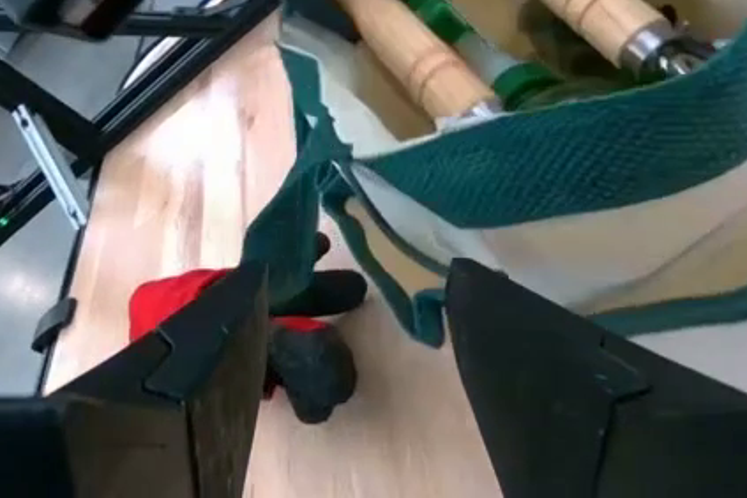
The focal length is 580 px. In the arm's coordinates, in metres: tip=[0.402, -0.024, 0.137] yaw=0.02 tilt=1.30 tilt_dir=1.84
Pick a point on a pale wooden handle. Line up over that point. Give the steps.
Pale wooden handle: pixel (592, 2)
Spot straight below the gripper: (621, 493)
Error right in the picture ≈ 0.066 m (measured in the arm's xy plane; from this camera angle, the point appears left of the landing spot)
Error up in the picture ≈ 0.084 m
Picture right, in the arm's axes = (cos(yaw), sin(yaw)) = (cos(0.02), sin(0.02)) = (1.000, 0.020)
Picture up, in the arm's axes = (-sin(yaw), cos(yaw)) = (-0.020, 1.000)
Move = error right · picture right + error up · picture up = 0.066 · (1.000, 0.020) + 0.084 · (-0.020, 1.000) = (0.064, 0.085) m
Goal = tip + move = (0.402, -0.024) + (0.064, 0.085) = (0.466, 0.061) m
Distance to move = √(0.064² + 0.085²) = 0.106 m
Lined up to begin with (within 0.02 m)? 0.106 ≥ 0.02, so no
